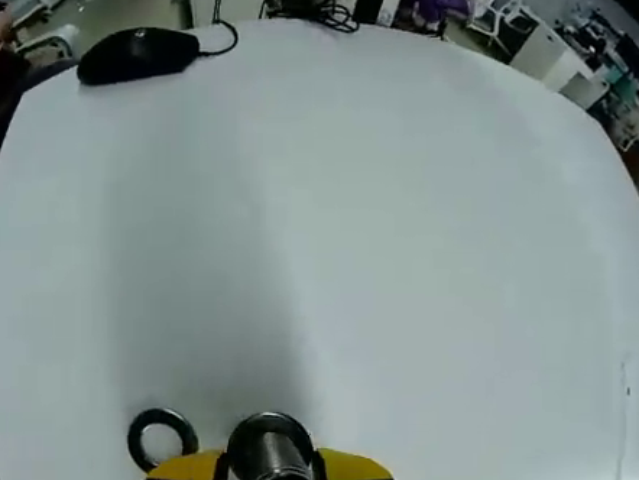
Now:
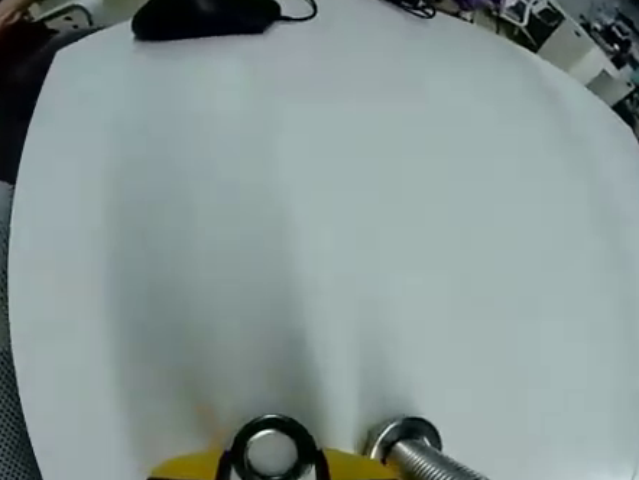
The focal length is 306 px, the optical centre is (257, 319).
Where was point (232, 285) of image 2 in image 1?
[123, 300]
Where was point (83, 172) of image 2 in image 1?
[27, 209]
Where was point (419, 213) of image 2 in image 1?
[305, 222]
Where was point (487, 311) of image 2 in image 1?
[386, 314]
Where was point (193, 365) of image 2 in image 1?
[92, 367]
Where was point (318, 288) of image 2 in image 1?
[194, 300]
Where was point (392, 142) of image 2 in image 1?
[285, 158]
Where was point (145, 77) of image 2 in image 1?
[82, 121]
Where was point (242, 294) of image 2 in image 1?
[131, 307]
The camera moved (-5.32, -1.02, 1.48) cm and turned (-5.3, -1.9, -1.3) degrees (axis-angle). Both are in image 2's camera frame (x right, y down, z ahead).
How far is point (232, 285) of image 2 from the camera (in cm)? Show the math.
In image 1: (123, 300)
Lens distortion: too large to triangulate
Depth ≈ 13.4 cm
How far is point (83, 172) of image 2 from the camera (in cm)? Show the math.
In image 1: (27, 209)
Lens distortion: too large to triangulate
Depth ≈ 14.2 cm
